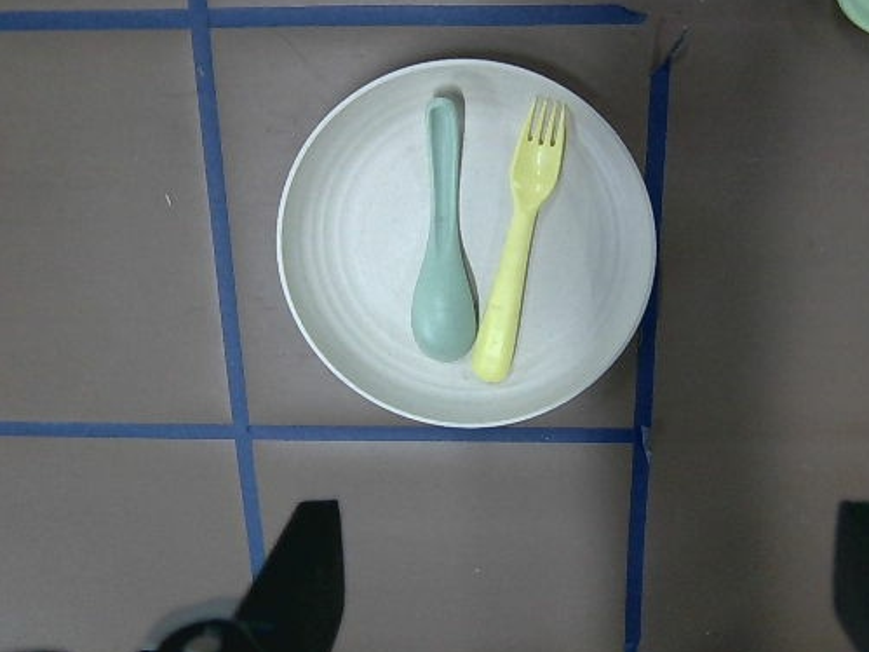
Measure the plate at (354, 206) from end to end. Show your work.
True size ≈ 20.0 cm
Edges: (277, 243), (653, 243)
Size in the image = 653 - 277 = 376 px
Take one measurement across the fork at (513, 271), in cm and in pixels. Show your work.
True size ≈ 15.9 cm
Edges: (491, 380), (549, 100)
Size in the image = sqrt((549 - 491)^2 + (380 - 100)^2) = 286 px
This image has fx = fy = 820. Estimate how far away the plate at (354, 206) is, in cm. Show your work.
Depth = focal length * true size / size in the image = 820 * 20.0 / 376 = 43.6 cm
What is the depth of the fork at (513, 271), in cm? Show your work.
Depth = focal length * true size / size in the image = 820 * 15.9 / 286 = 45.6 cm
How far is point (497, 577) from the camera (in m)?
0.511
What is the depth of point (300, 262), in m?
0.450
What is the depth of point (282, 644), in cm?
10.3
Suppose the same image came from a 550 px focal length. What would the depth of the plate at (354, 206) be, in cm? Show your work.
Depth = focal length * true size / size in the image = 550 * 20.0 / 376 = 29.3 cm
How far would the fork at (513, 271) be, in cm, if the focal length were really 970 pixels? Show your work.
Depth = focal length * true size / size in the image = 970 * 15.9 / 286 = 53.9 cm
